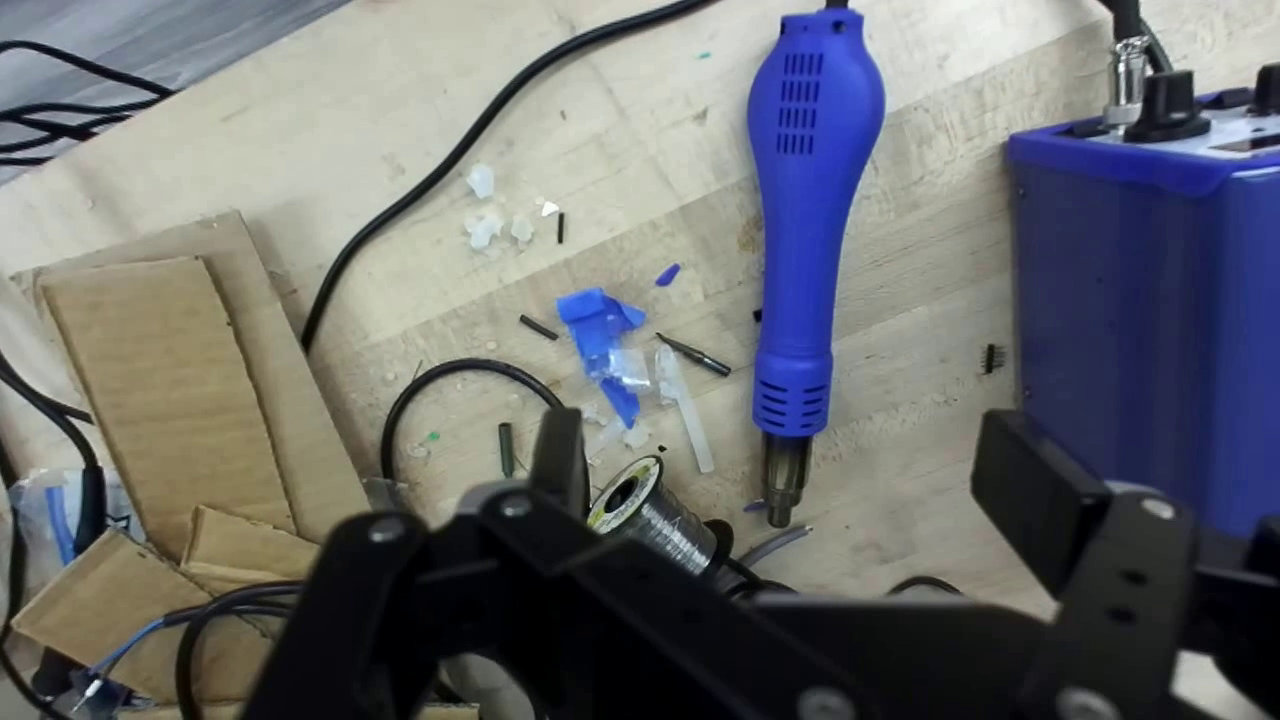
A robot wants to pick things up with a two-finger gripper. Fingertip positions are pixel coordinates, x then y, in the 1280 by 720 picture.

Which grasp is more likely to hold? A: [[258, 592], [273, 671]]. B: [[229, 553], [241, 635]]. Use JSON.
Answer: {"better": "B", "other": "finger_hits_object"}

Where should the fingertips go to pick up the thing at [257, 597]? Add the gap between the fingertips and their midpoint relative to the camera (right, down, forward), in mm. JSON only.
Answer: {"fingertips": [[218, 568], [255, 628]], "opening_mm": 38, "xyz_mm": [-204, 119, 368]}

